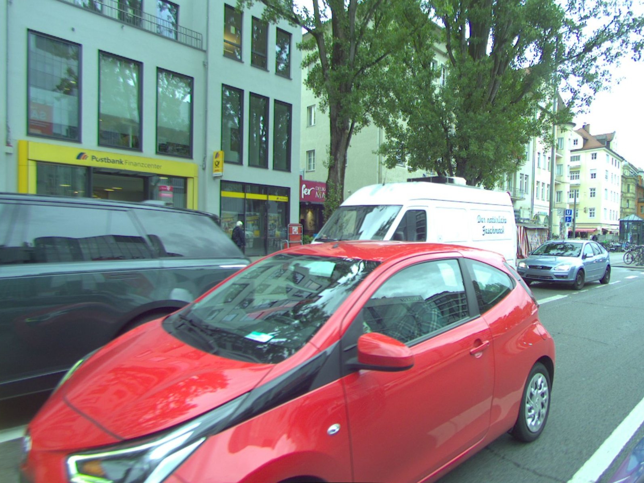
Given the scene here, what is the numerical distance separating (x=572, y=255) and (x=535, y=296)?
2868 mm

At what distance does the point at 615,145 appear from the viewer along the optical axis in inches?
3016

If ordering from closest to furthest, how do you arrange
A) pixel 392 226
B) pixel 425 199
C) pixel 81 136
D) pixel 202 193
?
pixel 392 226
pixel 425 199
pixel 81 136
pixel 202 193

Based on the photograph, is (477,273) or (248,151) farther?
(248,151)

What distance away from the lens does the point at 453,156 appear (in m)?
16.0

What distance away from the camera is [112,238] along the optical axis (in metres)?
3.48

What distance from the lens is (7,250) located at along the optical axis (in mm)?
3065

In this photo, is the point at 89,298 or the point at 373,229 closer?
the point at 89,298

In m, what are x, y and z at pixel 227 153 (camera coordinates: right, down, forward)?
(-4.87, -4.39, 20.74)

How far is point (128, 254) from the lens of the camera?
3392mm

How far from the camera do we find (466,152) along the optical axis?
15913mm

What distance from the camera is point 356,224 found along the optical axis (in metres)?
8.09

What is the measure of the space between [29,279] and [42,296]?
14 centimetres

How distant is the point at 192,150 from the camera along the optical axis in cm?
1787

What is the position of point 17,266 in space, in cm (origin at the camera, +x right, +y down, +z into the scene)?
(-226, 17, 306)

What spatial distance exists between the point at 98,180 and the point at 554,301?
17.4m

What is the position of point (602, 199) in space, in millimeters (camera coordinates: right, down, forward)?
(52363, -7459, 72598)

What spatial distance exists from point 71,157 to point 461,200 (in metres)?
14.0

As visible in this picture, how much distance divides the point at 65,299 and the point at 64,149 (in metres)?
14.1

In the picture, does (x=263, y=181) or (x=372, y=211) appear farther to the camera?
(x=263, y=181)

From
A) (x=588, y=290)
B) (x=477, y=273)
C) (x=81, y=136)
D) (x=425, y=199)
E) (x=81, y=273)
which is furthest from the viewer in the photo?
(x=81, y=136)

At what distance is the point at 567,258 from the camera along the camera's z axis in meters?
11.7

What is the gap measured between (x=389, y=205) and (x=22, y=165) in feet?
44.2
